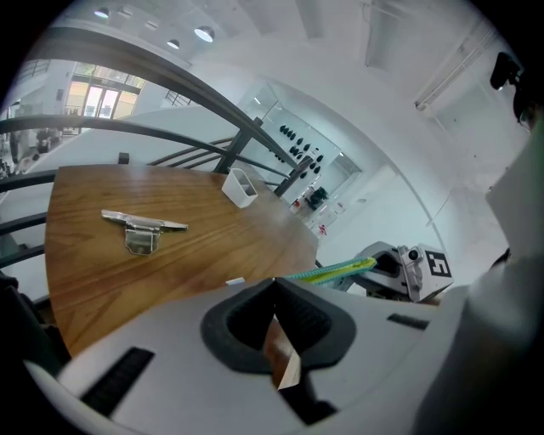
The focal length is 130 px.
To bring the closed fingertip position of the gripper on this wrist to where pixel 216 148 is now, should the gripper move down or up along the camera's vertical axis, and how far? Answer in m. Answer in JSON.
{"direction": "up", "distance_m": 0.415}

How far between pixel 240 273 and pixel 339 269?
22.1 centimetres

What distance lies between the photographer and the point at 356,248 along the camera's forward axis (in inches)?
73.36

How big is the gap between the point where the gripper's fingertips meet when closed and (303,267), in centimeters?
40.4

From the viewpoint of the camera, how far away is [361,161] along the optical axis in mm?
2931

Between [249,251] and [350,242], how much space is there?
6.844ft

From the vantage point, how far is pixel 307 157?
6.593 ft

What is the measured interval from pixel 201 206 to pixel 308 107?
431.4 centimetres

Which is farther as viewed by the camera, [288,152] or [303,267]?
[288,152]

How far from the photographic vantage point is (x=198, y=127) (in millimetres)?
1596

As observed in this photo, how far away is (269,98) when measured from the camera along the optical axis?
305.3 centimetres

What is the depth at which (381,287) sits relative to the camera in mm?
127

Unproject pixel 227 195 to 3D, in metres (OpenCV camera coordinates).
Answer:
(-0.171, -0.074, 0.464)

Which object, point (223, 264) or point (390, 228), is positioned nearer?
point (223, 264)

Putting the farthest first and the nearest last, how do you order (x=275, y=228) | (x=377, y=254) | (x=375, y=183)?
(x=375, y=183), (x=275, y=228), (x=377, y=254)

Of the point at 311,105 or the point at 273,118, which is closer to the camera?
the point at 311,105

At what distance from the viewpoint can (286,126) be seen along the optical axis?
3659 millimetres

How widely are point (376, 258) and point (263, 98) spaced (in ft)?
14.808

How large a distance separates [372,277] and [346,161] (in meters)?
4.523

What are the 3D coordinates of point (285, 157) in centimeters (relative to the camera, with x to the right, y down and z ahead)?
(12.5, -58.0, 121.2)

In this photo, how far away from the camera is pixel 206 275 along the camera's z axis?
21.6cm

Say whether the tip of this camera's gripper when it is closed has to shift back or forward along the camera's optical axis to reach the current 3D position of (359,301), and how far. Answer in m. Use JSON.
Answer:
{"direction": "back", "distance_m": 0.056}

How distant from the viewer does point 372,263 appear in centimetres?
13.3

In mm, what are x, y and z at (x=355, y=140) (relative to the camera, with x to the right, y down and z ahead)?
(2274, -2051, 2840)

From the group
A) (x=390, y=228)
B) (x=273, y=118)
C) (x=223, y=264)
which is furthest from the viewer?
(x=273, y=118)

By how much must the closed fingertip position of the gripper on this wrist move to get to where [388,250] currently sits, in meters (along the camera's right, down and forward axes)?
(0.188, 0.006, 0.057)

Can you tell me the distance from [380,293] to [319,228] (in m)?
2.366
